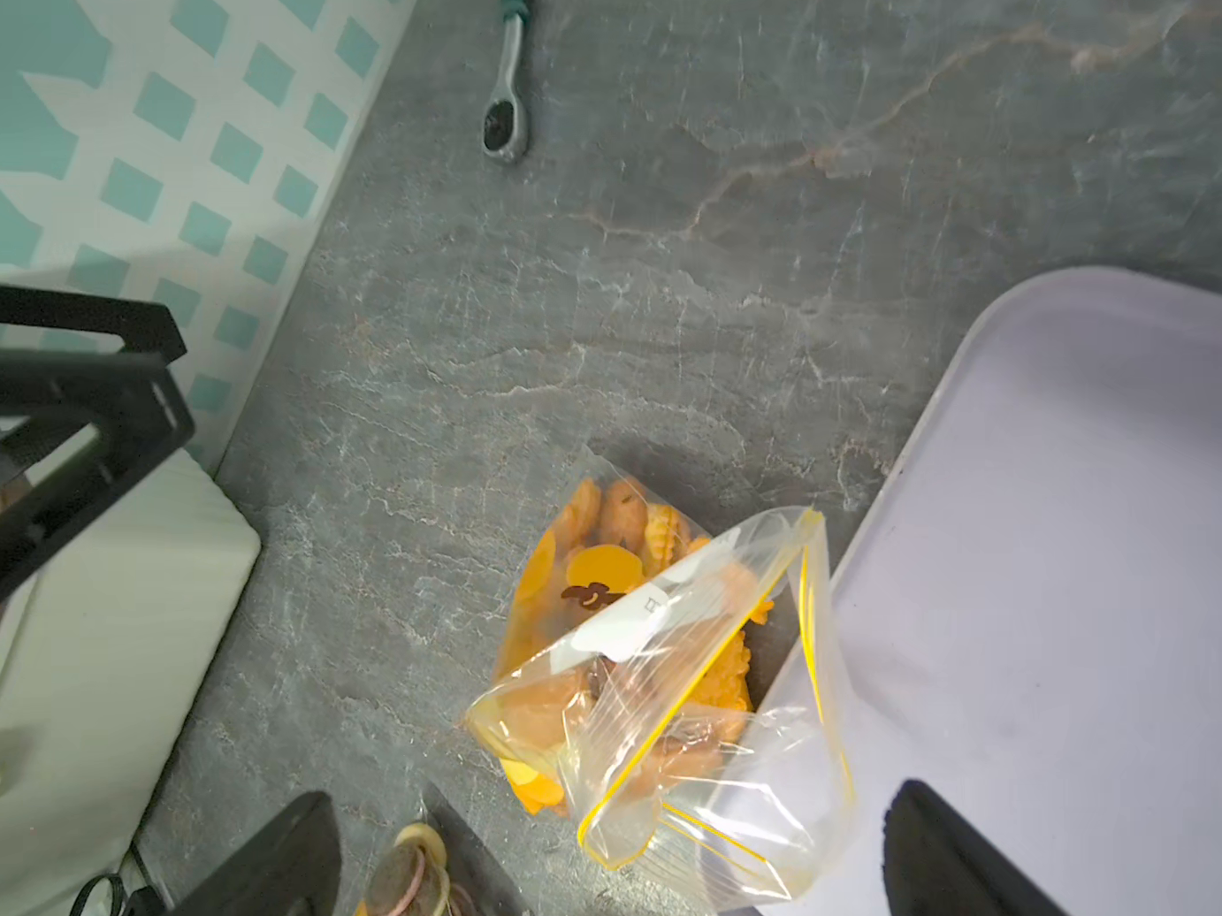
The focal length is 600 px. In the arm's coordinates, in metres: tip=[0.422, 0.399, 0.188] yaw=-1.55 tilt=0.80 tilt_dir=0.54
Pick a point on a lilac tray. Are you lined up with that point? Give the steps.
Lilac tray: pixel (1150, 581)
Spot straight below the gripper: (796, 716)
Offset right in the picture: about 0.118 m
Offset up in the picture: about 0.049 m
Picture right, in the arm's axes = (cos(yaw), sin(yaw)) = (cos(-1.55), sin(-1.55)) = (0.021, -1.000)
Picture up, in the arm's axes = (-sin(yaw), cos(yaw)) = (1.000, 0.021)
Move = offset right * picture right + offset up * picture up = 0.118 * (0.021, -1.000) + 0.049 * (1.000, 0.021) = (0.051, -0.117) m
Goal = tip + move = (0.422, 0.399) + (0.051, -0.117) = (0.473, 0.282) m
Distance to move = sqrt(0.051^2 + (-0.117)^2) = 0.128 m
Lined up (within 0.02 m)? 0.128 >= 0.02, so no
